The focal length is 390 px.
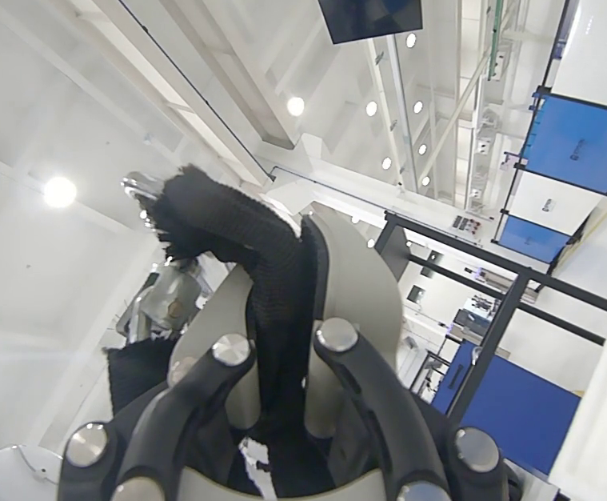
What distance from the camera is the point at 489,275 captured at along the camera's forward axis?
4.678 m

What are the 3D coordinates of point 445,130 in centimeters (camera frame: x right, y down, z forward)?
(230.4, -200.5, 643.5)

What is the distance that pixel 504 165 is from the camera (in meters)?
5.518

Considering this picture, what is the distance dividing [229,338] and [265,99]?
4.475 meters

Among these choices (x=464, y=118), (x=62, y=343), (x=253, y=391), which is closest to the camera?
(x=253, y=391)

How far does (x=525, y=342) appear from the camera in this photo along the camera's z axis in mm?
4249

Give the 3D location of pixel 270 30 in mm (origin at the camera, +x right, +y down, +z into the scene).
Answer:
(-396, -2354, 4029)

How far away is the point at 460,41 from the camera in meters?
5.542

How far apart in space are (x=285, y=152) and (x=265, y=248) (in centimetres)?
507.0

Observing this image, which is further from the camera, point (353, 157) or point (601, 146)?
point (353, 157)

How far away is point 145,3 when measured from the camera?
310.6cm

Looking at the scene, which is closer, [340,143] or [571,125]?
[571,125]

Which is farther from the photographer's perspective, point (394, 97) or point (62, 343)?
point (394, 97)

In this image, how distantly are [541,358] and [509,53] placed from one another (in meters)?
4.199

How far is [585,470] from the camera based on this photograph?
0.332 m

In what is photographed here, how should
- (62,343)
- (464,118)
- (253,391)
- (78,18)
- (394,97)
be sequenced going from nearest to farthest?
(253,391)
(78,18)
(62,343)
(394,97)
(464,118)

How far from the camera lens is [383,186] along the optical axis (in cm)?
489.2

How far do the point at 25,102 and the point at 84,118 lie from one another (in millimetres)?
475

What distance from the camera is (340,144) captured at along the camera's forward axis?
5.790 m

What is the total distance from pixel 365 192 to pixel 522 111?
2.868 metres

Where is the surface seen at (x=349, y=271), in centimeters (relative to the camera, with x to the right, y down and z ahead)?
(1.1, 0.6, 10.4)

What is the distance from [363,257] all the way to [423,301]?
19.270 feet

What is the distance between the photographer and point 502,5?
4.851 meters
